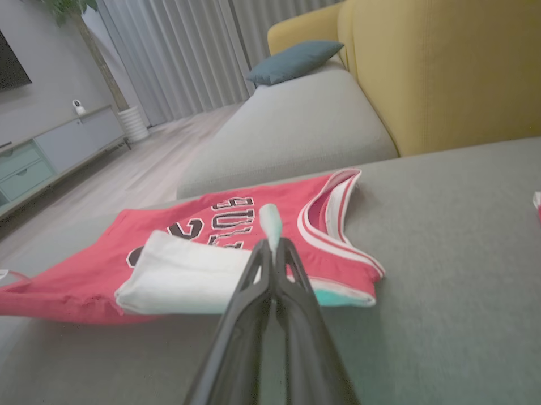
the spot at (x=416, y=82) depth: 50.7 cm
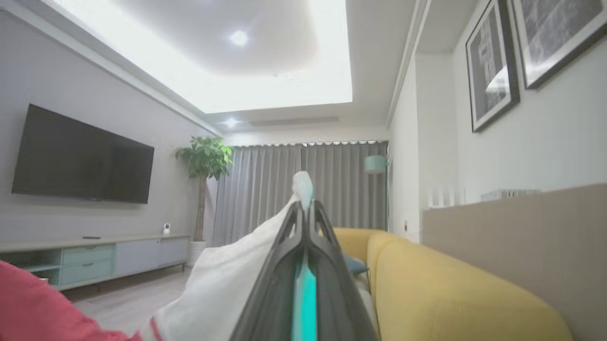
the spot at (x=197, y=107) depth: 343.6 cm
